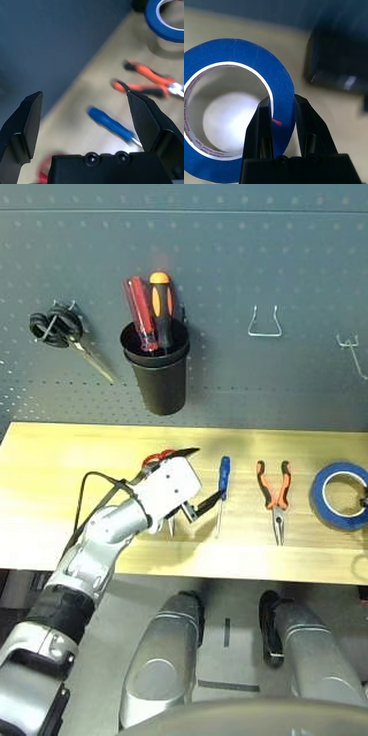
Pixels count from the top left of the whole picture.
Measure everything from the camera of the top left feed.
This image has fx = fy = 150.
the spot at <151, 40> depth from viewpoint = 14.0 inches
the spot at <105, 176> depth from viewpoint = 2.2 inches
the spot at <37, 149> depth from viewpoint = 10.6 inches
the spot at <162, 107> depth from viewpoint = 10.1 inches
